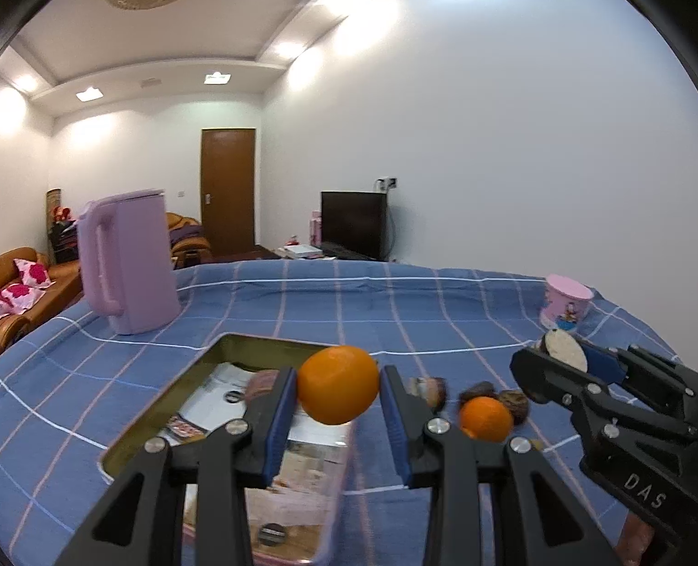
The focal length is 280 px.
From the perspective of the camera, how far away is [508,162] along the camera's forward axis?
41.34 inches

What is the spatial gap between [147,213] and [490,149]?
136.9 centimetres

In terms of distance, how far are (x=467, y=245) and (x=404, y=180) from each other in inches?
23.42

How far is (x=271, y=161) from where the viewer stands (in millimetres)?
3554

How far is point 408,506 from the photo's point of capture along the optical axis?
0.457 feet

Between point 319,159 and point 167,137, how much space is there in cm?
262.4

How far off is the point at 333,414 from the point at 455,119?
61.96 inches

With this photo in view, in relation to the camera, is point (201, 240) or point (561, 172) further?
point (201, 240)

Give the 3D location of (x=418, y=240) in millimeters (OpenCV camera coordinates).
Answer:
(420, -256, 1632)

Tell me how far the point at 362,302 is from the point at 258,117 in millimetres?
4537

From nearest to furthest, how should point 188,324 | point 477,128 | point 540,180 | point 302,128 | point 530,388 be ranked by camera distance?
point 530,388 → point 188,324 → point 540,180 → point 477,128 → point 302,128

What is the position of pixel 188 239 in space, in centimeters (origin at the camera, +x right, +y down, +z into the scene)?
(-192.7, -55.8, 294.6)

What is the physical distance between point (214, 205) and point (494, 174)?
388.6cm

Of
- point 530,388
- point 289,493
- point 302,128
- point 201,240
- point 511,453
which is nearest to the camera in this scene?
point 511,453

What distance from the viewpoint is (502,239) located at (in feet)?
3.813

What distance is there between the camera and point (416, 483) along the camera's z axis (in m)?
0.061

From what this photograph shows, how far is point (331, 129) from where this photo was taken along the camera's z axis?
7.270ft

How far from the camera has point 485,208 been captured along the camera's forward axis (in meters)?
1.214

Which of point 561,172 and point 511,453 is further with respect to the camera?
point 561,172

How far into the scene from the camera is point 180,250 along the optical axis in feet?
9.126

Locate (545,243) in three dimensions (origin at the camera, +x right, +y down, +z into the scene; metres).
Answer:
(0.839, -0.182, 0.972)

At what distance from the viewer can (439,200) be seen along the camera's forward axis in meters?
1.449

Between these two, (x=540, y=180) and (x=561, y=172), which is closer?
(x=561, y=172)
